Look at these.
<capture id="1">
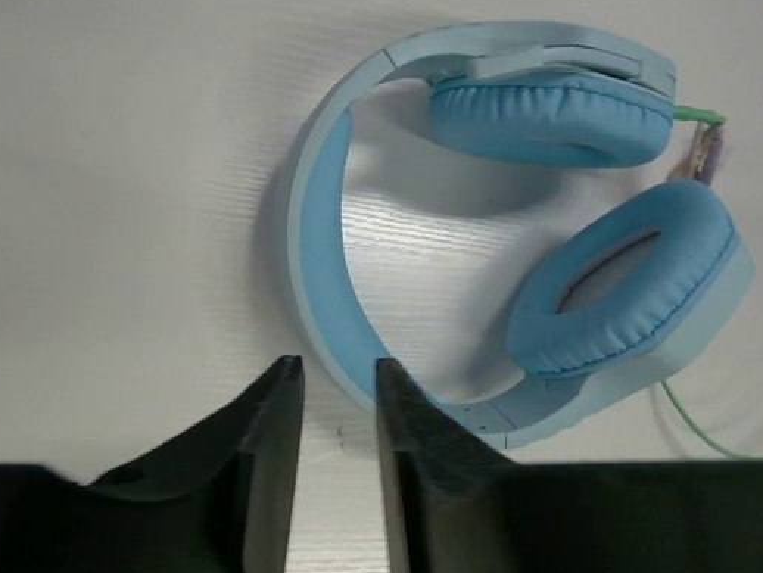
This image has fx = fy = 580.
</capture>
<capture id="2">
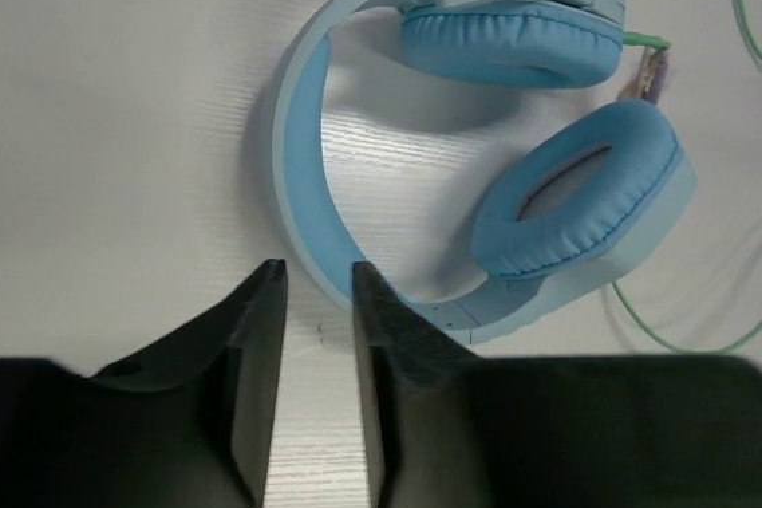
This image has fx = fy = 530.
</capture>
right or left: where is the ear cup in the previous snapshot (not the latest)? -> right
